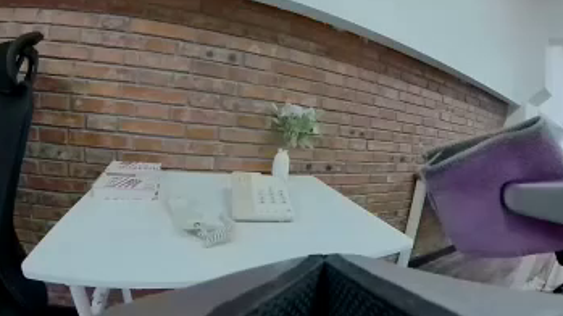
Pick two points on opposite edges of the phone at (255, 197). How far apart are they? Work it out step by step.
True size ≈ 15.0 cm
Edges: (233, 197), (289, 197)
Size in the image = 289 - 233 = 56 px
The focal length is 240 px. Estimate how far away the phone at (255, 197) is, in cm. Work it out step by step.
Distance = focal length · true size / size in the image = 240 · 15.0 / 56 = 64.3 cm
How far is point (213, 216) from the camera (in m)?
0.527
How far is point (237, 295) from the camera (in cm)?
6.6
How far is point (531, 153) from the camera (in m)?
0.153
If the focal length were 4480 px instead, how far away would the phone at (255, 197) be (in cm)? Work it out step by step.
Distance = focal length · true size / size in the image = 4480 · 15.0 / 56 = 1200.0 cm
